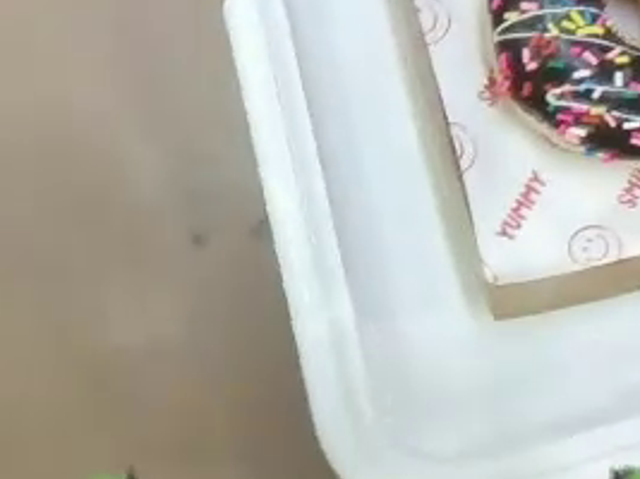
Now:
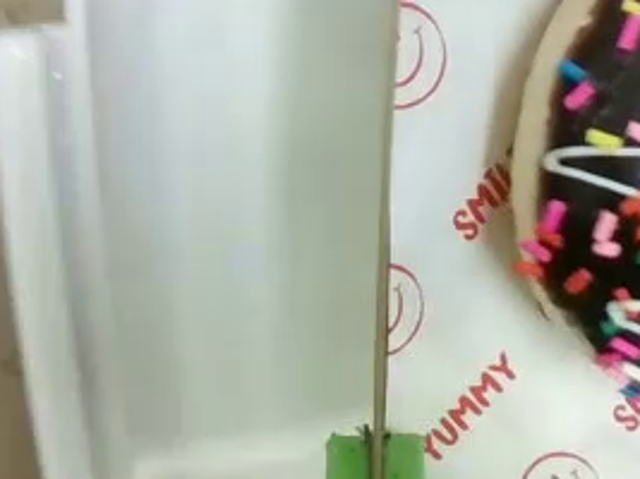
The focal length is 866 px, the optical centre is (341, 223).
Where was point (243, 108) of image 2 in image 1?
[389, 41]
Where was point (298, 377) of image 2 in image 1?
[463, 222]
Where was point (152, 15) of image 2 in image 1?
out of view
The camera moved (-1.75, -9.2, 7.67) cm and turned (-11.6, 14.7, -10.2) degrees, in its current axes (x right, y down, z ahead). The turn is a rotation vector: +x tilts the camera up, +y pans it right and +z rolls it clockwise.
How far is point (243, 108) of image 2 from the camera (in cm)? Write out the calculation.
Match in image 1: (389, 41)
Lens distortion: small
With the camera's turn undone = (389, 41) rotated by (11.6, -14.7, 10.2) degrees = (212, -165)
Parallax in y = -165 − 108 = -273 px
Pixels from centre = -165 − 223 = -388 px
Depth = (focal length × move down − pixels from centre × move ahead) / parallax = (866 × (-9.2) − (-388) × 7.67) / (-273) = (-7967.2 − (-2975.96)) / (-273) = -4991.24 / (-273) = 18.3 cm
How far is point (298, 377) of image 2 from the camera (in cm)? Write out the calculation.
Match in image 1: (463, 222)
Lens distortion: small
With the camera's turn undone = (463, 222) rotated by (11.6, -14.7, 10.2) degrees = (254, 47)
Parallax in y = 47 − 377 = -330 px
Pixels from centre = 47 − 223 = -176 px
Depth = (focal length × move down − pixels from centre × move ahead) / parallax = (866 × (-9.2) − (-176) × 7.67) / (-330) = (-7967.2 − (-1349.92)) / (-330) = -6617.28 / (-330) = 20.1 cm
